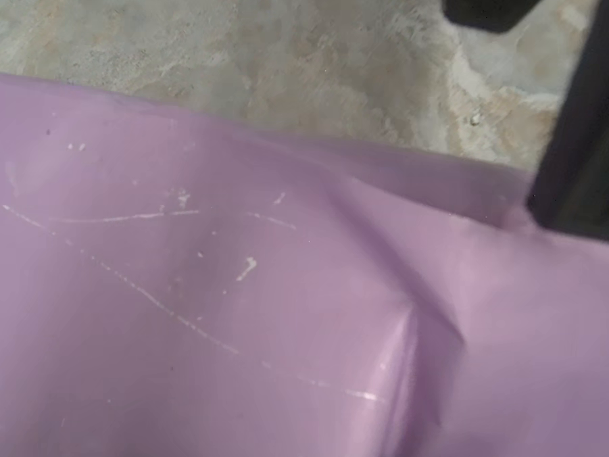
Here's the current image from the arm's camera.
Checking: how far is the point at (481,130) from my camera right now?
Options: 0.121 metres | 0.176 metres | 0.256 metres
0.176 metres
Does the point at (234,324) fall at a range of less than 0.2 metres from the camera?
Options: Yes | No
Yes
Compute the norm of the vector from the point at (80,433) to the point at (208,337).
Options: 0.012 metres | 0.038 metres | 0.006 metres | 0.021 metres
0.038 metres
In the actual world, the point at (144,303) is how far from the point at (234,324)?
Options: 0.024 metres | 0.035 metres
0.024 metres
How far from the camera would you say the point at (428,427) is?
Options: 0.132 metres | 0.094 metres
0.094 metres
